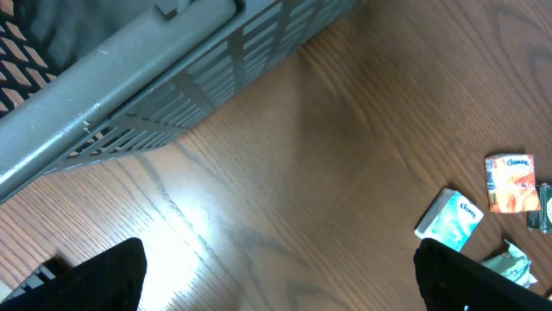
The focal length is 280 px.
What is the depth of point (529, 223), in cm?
38.6
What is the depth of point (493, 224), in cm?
38.2
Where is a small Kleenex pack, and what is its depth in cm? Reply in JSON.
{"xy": [453, 216], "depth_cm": 34.7}
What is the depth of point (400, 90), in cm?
37.4
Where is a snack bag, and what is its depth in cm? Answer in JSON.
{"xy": [511, 168], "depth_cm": 35.3}
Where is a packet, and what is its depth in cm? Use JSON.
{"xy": [511, 263], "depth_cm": 35.6}
